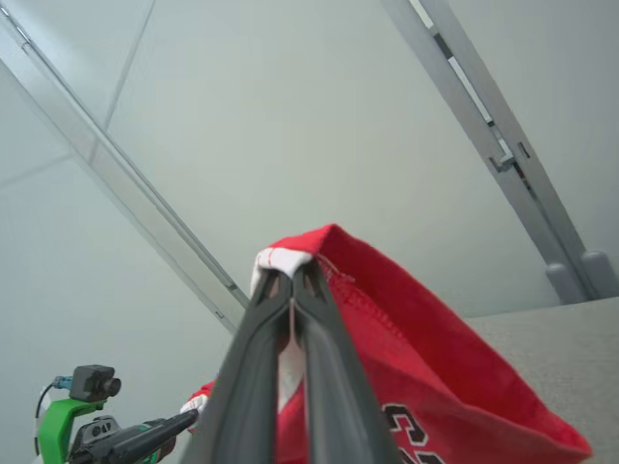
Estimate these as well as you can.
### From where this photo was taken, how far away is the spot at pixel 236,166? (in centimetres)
80 cm

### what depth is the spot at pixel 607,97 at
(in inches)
18 in

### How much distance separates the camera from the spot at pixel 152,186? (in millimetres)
983 mm

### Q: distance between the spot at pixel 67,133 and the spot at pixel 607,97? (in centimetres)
124 cm

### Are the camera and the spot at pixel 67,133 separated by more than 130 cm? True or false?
false

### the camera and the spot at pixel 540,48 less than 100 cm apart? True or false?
true

